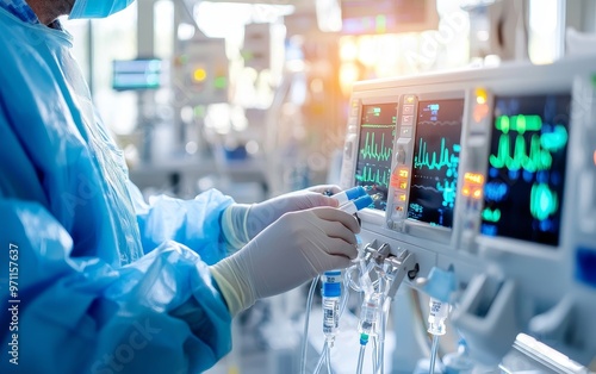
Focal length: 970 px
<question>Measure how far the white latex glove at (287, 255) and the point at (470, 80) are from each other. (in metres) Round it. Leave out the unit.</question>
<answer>0.3</answer>
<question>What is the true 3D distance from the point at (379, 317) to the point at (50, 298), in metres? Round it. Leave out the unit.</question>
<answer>0.4</answer>
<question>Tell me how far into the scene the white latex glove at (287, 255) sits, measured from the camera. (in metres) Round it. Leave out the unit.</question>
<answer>1.2</answer>
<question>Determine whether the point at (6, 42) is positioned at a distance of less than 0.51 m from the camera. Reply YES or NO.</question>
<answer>NO.</answer>
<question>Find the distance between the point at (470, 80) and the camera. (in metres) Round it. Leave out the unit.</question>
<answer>1.1</answer>
